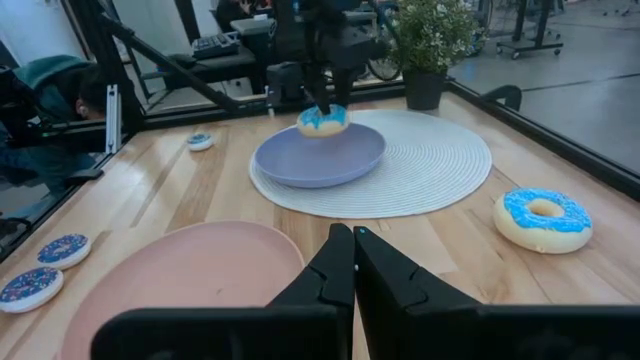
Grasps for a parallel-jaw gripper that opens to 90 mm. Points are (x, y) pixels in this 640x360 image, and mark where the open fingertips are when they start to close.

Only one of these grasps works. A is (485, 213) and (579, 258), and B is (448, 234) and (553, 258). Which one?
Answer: A

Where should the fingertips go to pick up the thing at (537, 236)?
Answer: [[487, 218], [592, 242]]

